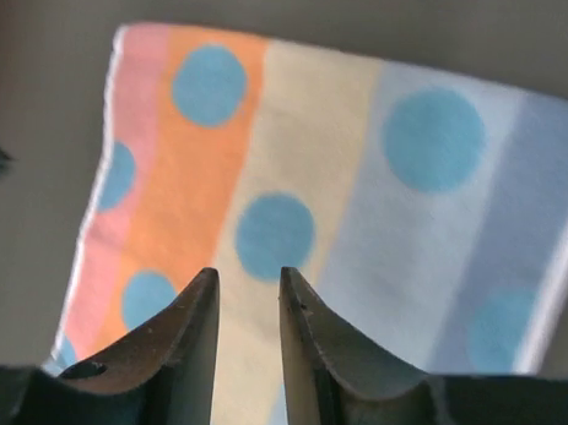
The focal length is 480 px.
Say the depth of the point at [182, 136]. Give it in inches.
Around 11.0 inches.
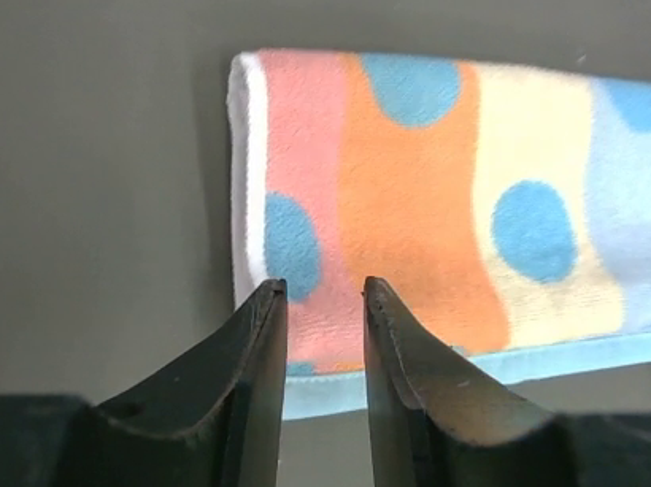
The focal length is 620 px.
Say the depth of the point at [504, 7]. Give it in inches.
Around 11.2 inches.
